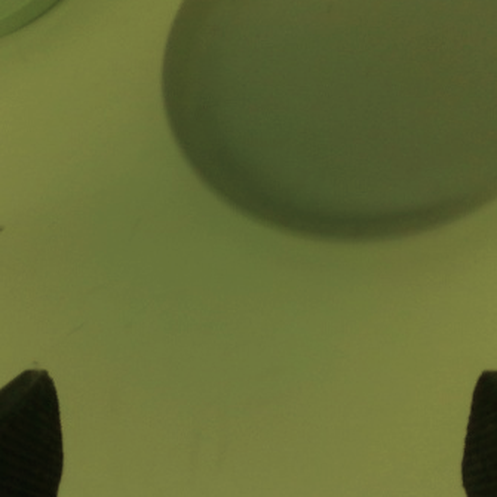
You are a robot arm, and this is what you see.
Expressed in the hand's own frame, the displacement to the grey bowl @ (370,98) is 6.1 centimeters to the right, 2.9 centimeters up and 21.9 centimeters forward.
